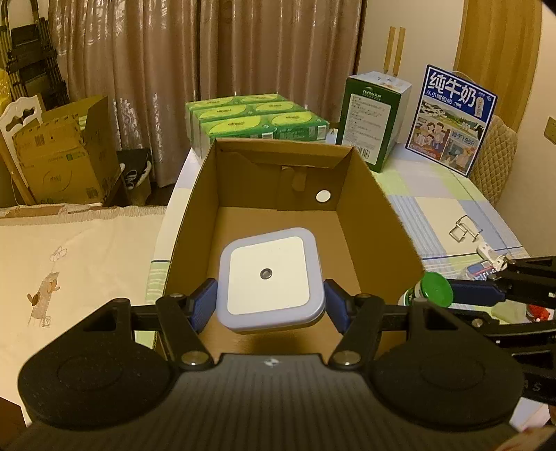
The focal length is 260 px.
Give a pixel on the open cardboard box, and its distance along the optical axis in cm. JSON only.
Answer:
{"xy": [393, 222], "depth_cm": 25.8}

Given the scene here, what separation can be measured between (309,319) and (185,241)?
0.15 metres

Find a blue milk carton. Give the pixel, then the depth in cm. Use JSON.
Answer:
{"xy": [452, 118], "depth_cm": 56.5}

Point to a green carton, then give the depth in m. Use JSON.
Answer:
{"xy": [374, 118], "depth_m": 0.506}

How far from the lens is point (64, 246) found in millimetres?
669

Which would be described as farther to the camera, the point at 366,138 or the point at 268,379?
the point at 366,138

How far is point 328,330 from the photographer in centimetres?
28.7

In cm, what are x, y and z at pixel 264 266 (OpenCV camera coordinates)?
(-0.4, 2.5, 14.4)

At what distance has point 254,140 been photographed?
362mm

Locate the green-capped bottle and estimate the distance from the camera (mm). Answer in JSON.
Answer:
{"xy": [433, 288], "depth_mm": 147}

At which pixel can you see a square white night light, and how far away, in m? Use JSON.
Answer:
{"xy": [269, 279], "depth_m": 0.138}

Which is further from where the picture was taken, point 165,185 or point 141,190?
point 165,185

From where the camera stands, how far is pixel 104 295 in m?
0.57

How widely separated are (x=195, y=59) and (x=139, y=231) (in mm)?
1001

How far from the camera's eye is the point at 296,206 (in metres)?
0.44

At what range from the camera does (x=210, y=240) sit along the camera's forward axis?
1.186ft

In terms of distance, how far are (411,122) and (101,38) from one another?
163.5 cm

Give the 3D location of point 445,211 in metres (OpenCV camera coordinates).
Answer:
(0.387, -0.020, 0.487)

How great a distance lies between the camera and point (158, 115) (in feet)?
4.51

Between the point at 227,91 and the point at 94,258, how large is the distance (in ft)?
3.66

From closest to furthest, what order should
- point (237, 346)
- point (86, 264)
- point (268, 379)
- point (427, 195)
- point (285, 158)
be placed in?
1. point (268, 379)
2. point (237, 346)
3. point (285, 158)
4. point (427, 195)
5. point (86, 264)

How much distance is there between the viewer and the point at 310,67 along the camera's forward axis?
1.24 meters
